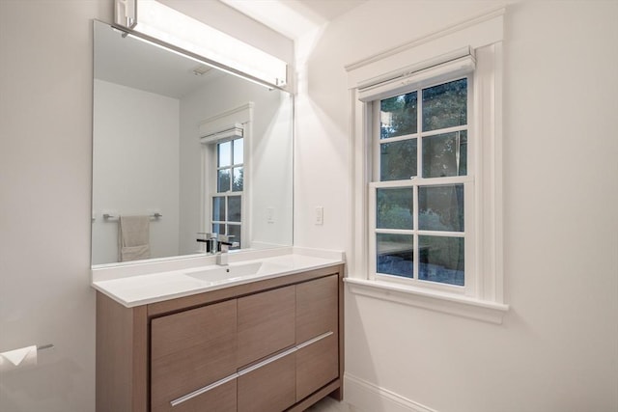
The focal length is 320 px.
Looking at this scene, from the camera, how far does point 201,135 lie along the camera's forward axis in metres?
2.01

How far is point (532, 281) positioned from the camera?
4.67ft

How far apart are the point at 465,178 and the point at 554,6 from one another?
81 cm

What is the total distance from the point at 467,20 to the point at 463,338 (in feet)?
5.24

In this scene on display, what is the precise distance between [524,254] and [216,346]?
146 cm

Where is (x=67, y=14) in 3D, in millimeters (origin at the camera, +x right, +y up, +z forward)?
(-1119, 885, 1469)

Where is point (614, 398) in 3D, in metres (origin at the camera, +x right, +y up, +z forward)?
(1.20, -0.75, 1.24)

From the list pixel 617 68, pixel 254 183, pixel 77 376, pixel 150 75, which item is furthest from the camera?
pixel 254 183

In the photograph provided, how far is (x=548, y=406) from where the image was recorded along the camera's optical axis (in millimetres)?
1382

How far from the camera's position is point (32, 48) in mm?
1392

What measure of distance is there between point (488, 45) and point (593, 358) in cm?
144

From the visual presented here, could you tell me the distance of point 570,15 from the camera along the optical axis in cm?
134

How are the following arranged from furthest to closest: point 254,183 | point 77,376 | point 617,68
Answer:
point 254,183
point 77,376
point 617,68

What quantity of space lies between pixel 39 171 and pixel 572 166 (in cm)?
230

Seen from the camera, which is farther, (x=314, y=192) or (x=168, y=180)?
(x=314, y=192)

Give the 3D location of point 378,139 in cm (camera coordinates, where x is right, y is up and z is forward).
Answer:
(45, 43, 205)

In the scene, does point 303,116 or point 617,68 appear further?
point 303,116

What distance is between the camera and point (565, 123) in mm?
1351

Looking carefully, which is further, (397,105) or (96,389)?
(397,105)

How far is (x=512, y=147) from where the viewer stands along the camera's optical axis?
148 cm

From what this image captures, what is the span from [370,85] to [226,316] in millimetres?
1525

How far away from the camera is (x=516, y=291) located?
4.82ft

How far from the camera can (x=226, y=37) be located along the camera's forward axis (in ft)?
6.56
